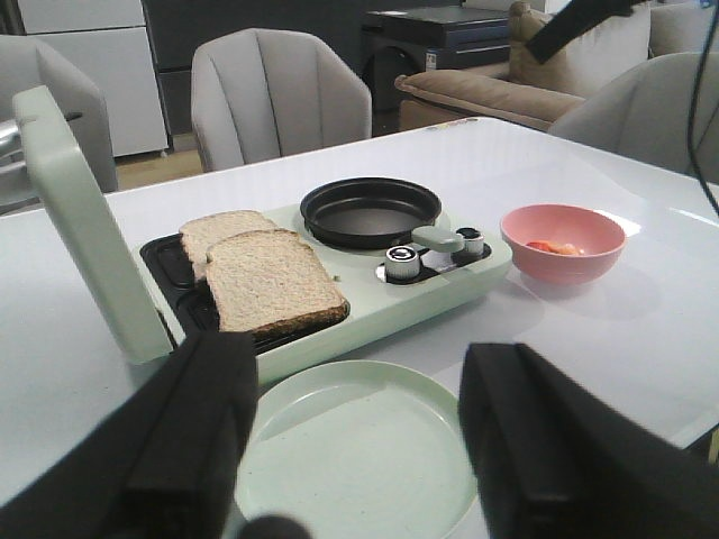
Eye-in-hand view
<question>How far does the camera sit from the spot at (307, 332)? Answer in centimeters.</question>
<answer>I'd say 46.1 centimeters.</answer>
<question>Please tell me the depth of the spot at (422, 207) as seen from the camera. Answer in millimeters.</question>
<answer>Around 668 millimeters.</answer>
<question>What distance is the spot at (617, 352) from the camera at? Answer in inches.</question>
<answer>I'd say 20.6 inches.</answer>
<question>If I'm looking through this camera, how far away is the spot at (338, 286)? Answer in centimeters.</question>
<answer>Approximately 52.3 centimeters.</answer>
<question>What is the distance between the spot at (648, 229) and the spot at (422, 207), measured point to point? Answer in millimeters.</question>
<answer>Roughly 315 millimeters in a straight line.</answer>
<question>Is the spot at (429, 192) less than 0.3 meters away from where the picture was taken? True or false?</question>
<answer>false</answer>
